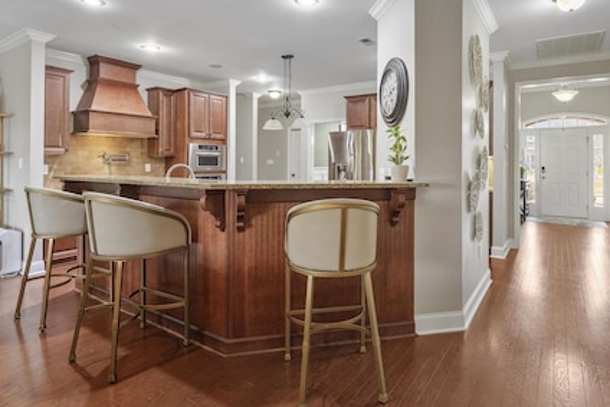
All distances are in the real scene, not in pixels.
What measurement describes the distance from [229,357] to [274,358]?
0.27 metres

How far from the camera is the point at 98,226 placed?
7.71 ft

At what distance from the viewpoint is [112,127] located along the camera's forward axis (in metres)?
5.14

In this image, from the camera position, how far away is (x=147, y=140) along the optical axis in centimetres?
607

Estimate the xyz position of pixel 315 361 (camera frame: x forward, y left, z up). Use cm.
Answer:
(250, -7, -92)

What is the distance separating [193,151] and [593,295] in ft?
16.6

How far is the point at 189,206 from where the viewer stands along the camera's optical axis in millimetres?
2796

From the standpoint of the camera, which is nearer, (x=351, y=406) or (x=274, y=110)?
(x=351, y=406)

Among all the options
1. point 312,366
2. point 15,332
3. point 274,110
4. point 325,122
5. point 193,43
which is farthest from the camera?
point 274,110

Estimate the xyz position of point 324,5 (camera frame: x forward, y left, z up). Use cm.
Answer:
(338, -17, 174)

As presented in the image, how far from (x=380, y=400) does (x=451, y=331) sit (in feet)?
3.55

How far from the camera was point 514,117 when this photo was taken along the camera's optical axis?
17.7ft

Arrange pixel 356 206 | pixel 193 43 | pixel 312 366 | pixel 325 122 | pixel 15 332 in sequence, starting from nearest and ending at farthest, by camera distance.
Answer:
1. pixel 356 206
2. pixel 312 366
3. pixel 15 332
4. pixel 193 43
5. pixel 325 122

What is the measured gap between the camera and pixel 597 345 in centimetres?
266

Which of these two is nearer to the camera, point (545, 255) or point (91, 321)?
point (91, 321)

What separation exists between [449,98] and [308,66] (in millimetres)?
3236

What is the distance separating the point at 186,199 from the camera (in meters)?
2.81

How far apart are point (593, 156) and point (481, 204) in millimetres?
6291

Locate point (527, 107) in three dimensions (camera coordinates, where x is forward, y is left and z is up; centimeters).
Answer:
(822, -475, 207)

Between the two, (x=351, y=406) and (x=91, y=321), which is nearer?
(x=351, y=406)

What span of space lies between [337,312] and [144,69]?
4.78 metres

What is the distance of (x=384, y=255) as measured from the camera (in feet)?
9.20

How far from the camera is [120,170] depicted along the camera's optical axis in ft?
19.0
